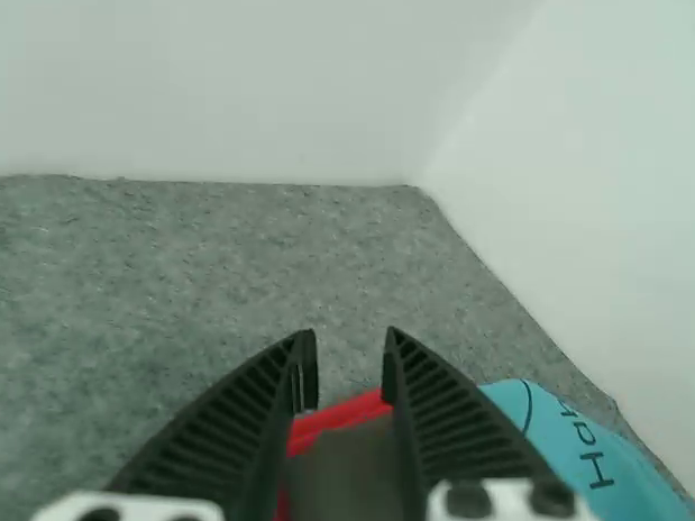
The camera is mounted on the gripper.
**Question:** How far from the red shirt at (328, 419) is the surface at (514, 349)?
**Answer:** 23.1 cm.

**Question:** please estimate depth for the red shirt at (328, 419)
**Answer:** 28.9 cm.

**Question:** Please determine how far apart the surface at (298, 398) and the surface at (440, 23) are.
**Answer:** 39.8 cm.

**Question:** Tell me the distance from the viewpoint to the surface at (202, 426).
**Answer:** 9.3 cm.

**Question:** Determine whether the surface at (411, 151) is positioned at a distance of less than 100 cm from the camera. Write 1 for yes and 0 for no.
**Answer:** 1

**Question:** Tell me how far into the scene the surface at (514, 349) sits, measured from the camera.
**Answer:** 45.5 cm.

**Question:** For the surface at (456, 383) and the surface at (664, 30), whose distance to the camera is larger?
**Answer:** The surface at (664, 30).

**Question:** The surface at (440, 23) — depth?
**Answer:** 42.8 cm.

